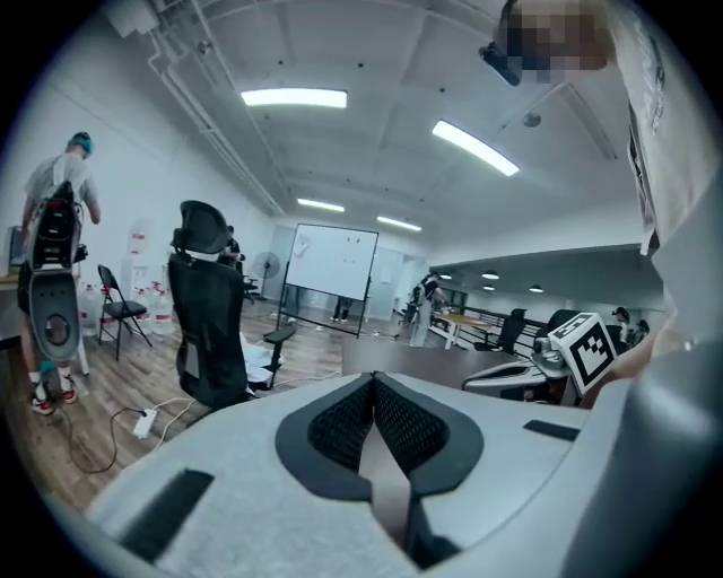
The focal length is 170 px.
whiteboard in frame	Y
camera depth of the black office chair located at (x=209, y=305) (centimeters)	53
